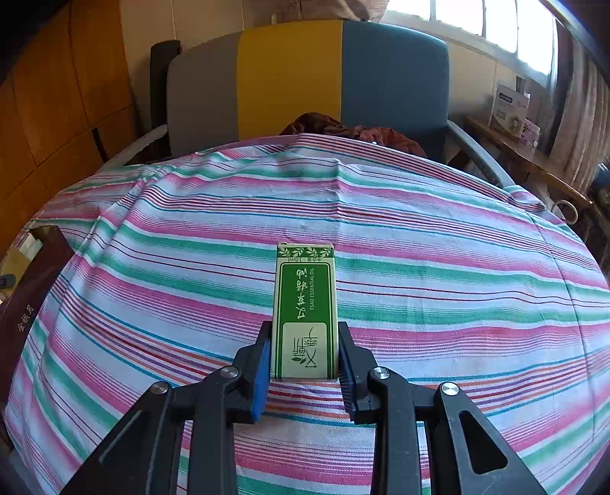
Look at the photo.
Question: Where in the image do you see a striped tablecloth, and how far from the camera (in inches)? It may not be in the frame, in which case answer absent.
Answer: x=419, y=244, 8 inches

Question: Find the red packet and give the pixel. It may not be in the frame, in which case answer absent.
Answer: absent

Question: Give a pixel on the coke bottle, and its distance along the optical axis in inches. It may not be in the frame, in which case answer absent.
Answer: absent

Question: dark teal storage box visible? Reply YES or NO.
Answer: NO

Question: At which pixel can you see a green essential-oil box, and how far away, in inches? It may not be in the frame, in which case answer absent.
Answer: x=305, y=312, 4 inches

